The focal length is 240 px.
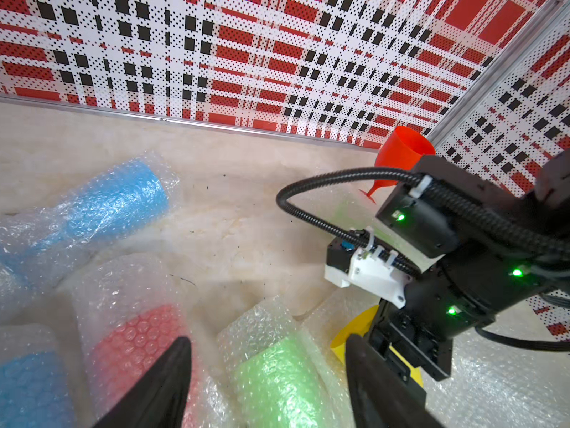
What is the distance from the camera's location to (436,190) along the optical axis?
0.18 m

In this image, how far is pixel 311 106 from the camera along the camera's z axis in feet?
2.13

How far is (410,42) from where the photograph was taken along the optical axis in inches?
22.80

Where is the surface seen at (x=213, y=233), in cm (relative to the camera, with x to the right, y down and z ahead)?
(-11.9, 3.0, 38.6)

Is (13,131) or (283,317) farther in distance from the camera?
(13,131)

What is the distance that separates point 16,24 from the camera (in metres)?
0.35

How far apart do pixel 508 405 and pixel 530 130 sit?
1.914 feet

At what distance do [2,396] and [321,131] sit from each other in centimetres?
73.6

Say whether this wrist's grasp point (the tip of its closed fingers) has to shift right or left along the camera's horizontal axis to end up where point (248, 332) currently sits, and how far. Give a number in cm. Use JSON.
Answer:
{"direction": "left", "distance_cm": 3.1}

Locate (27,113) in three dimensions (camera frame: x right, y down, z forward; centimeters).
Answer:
(-45.3, -16.6, 38.4)

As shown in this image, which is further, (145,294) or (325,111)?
(325,111)

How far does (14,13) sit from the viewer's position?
34.1cm

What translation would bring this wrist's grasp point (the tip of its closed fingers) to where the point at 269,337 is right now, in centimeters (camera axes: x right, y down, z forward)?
(-0.9, 6.9, 15.1)

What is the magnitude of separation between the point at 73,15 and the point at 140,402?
56.5cm

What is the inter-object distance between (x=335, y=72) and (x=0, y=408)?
0.71 m

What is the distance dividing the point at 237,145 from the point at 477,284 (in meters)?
0.47

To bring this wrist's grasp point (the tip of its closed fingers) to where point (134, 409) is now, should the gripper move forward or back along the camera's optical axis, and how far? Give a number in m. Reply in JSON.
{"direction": "back", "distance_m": 0.038}

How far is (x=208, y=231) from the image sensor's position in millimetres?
385

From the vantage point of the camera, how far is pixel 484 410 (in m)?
0.38

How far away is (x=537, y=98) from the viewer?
2.051ft

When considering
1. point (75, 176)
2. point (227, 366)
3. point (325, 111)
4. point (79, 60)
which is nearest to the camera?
point (227, 366)

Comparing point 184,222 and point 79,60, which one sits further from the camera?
point 79,60

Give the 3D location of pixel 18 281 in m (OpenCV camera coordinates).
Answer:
(-0.257, 0.061, 0.211)

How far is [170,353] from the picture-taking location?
0.08 meters

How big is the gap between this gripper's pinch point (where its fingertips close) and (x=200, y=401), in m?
0.17

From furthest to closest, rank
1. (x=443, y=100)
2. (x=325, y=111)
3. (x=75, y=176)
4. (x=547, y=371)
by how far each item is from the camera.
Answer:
1. (x=443, y=100)
2. (x=325, y=111)
3. (x=547, y=371)
4. (x=75, y=176)

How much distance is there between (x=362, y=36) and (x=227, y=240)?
0.51 m
